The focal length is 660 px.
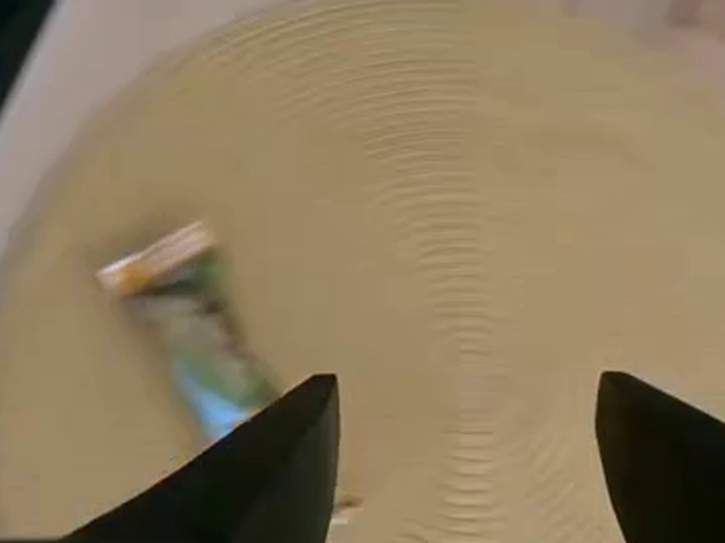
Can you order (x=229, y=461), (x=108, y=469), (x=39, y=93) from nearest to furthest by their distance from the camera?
(x=229, y=461) → (x=108, y=469) → (x=39, y=93)

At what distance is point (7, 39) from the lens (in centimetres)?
29.3

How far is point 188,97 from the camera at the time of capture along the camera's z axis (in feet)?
0.950

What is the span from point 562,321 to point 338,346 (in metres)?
0.096

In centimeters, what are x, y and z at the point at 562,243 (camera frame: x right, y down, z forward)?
(8.9, -1.2, 28.4)

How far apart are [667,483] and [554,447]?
7.67 inches

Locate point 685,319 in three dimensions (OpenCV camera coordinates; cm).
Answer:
(14.3, 2.1, 27.9)

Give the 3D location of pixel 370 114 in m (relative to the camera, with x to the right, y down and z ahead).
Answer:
(0.004, -0.070, 0.294)

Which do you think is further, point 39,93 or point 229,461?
point 39,93

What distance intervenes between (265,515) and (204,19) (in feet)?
0.913

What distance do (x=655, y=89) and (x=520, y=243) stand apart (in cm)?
10.8

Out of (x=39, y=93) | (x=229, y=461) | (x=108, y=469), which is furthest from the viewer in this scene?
(x=39, y=93)

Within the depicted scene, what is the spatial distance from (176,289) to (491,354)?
5.15 inches

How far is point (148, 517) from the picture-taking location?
0.062m

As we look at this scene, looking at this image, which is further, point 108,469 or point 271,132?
point 271,132

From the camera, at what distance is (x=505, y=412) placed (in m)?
0.264

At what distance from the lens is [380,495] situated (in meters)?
0.253

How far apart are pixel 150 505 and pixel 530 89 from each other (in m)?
0.280

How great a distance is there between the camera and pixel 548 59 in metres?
0.308

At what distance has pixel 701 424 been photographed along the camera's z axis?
0.079 metres

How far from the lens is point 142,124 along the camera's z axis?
285 millimetres

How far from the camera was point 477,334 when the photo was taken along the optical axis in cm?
27.1

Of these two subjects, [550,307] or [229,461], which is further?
[550,307]
